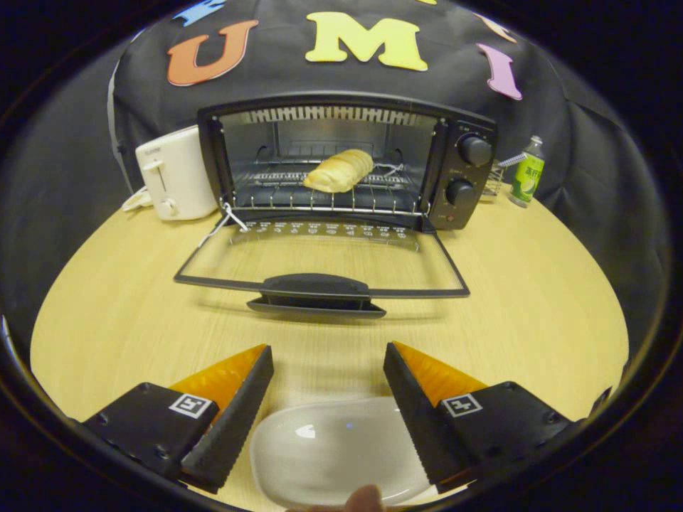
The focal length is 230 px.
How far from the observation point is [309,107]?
182 millimetres

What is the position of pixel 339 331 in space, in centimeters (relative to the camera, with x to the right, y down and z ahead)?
(-0.2, 7.5, 19.3)

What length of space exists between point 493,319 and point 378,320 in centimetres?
12.6

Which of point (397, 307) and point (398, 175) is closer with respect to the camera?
point (397, 307)

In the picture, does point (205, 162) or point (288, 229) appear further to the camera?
point (288, 229)

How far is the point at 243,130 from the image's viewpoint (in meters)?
0.25

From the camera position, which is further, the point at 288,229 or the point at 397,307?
the point at 288,229

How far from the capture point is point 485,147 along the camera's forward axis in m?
0.18

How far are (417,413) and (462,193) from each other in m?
0.24

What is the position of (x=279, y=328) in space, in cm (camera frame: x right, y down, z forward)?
(-5.5, 7.3, 19.2)

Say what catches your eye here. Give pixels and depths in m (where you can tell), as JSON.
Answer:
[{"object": "door", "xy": [324, 284], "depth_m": 0.175}, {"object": "toaster oven", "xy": [459, 171], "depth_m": 0.219}, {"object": "bread", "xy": [339, 171], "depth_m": 0.263}, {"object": "white plate", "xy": [331, 455]}]

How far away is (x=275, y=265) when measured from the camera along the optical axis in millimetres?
251

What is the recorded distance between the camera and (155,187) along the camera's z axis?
24.8 cm

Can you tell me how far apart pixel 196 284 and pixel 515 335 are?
317 millimetres

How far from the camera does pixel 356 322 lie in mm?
200

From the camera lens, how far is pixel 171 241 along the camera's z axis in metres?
0.28

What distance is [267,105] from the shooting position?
0.17m

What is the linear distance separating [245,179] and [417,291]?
27.6 centimetres
